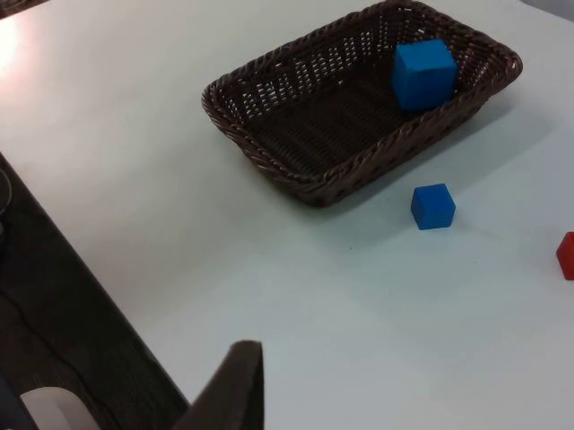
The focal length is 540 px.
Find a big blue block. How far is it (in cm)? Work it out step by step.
Location: (425, 64)
Edge pixels: (392, 80), (456, 71)
Size in the image = √((456 − 392)² + (80 − 71)²) = 65 px
Actual size ≈ 6.9 cm
Depth = focal length × actual size / size in the image = 540 × 6.9 / 65 = 57.3 cm
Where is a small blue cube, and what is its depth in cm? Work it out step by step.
Location: (433, 206)
Edge pixels: (411, 209), (454, 204)
Size in the image = √((454 − 411)² + (209 − 204)²) = 43 px
Actual size ≈ 4.1 cm
Depth = focal length × actual size / size in the image = 540 × 4.1 / 43 = 51.5 cm
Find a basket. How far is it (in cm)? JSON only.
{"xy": [311, 112], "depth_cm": 61.8}
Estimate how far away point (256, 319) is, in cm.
45.9
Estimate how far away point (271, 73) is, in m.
0.59
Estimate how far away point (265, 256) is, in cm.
50.2
